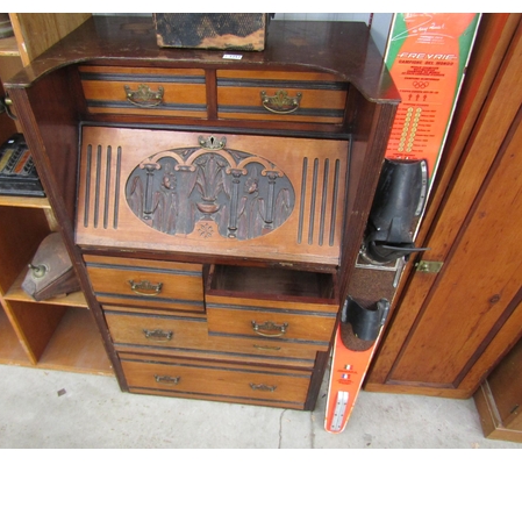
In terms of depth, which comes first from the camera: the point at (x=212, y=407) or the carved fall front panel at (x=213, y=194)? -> the carved fall front panel at (x=213, y=194)
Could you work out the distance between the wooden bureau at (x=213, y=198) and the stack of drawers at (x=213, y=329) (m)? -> approximately 0.37m
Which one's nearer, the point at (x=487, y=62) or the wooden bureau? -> the point at (x=487, y=62)
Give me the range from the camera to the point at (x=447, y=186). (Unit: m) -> approximately 1.37m
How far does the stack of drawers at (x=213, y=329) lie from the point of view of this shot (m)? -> approximately 1.44m
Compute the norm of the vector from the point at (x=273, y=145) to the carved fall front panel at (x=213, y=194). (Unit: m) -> approximately 0.20m
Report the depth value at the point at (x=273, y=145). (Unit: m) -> approximately 1.35m
